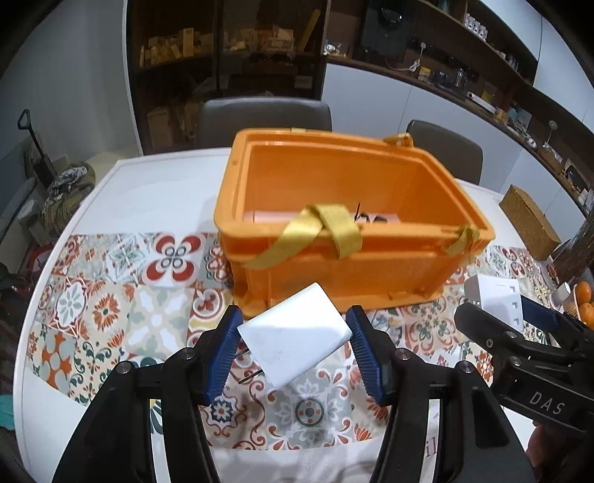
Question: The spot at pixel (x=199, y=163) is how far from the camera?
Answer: ~18.7 inches

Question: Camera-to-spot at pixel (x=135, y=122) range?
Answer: ~29.6 inches

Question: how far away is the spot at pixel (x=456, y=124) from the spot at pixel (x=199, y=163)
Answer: ~47.9 inches

